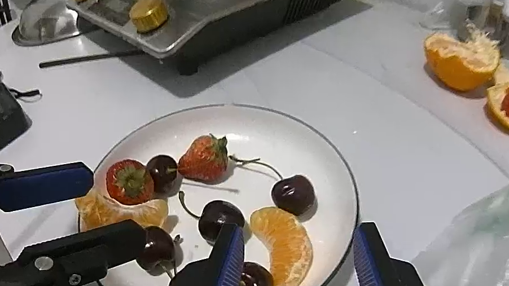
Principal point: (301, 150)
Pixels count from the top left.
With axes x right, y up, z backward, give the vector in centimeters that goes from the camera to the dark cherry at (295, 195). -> [-0.2, -3.5, -21.9]
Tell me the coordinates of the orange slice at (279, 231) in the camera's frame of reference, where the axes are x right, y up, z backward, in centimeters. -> [-1.1, -5.4, -20.3]
